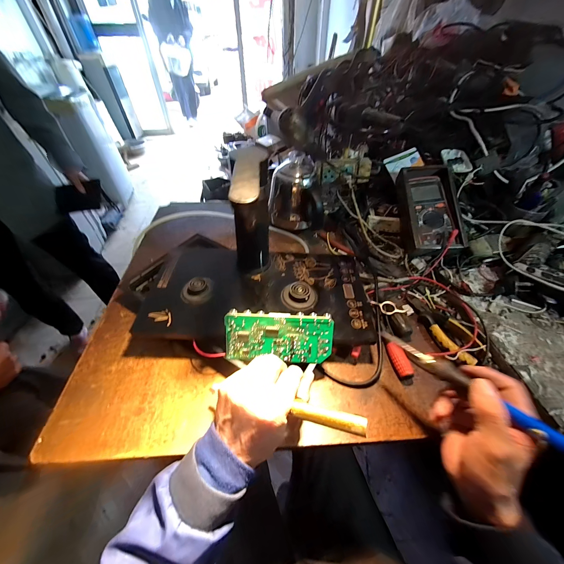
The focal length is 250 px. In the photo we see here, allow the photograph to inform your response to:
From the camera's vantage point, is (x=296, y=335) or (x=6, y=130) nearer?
(x=296, y=335)

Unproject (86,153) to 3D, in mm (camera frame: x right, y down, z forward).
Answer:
(-1373, -900, 1748)

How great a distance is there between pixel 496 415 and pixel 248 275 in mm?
368

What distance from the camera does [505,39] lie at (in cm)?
75.6

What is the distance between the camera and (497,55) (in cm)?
79.0

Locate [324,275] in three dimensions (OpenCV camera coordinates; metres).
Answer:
(0.079, -0.012, 0.463)

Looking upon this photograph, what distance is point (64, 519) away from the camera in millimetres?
756

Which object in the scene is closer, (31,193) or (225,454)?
(225,454)

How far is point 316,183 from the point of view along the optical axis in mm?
579

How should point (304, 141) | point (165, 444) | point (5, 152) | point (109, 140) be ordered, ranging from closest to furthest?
point (165, 444) < point (304, 141) < point (5, 152) < point (109, 140)

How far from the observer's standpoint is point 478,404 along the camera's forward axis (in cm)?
24.6

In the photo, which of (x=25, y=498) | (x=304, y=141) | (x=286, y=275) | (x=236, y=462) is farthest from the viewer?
(x=25, y=498)

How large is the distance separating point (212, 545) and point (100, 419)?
203mm

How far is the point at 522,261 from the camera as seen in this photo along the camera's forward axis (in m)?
0.481

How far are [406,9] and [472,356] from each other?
1.736 meters

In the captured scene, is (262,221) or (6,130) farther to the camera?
(6,130)

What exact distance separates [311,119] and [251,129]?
2315mm

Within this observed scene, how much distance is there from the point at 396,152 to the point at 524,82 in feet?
2.234

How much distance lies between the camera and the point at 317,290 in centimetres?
43.3

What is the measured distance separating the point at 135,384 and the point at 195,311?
5.50 inches

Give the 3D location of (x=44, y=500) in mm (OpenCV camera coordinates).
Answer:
(-865, 795, 907)

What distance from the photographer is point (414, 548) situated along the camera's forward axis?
0.767 metres

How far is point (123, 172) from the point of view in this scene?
2.153 m
